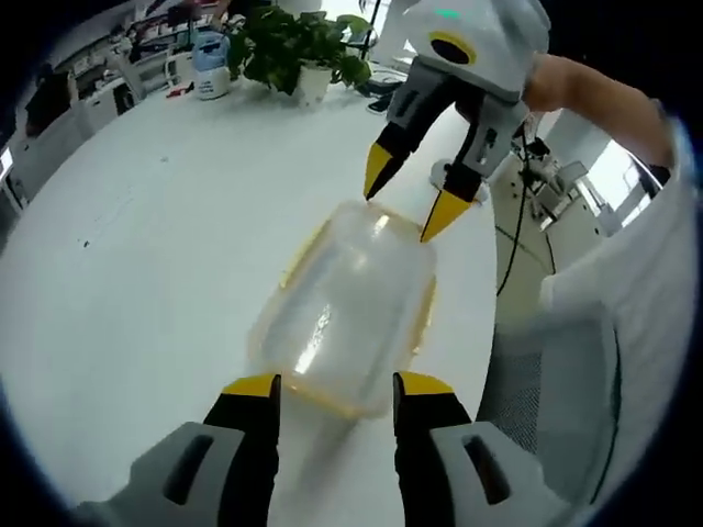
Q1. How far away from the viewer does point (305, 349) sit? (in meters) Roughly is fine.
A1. 0.21 m

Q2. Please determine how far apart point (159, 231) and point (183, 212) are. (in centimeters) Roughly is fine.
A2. 4 cm

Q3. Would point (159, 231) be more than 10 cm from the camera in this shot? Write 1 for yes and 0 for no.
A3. 1

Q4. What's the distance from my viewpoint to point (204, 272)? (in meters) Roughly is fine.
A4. 0.22 m

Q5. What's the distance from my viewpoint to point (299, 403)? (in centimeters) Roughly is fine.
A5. 18 cm

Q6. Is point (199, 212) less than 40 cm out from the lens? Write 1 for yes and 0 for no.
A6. 1

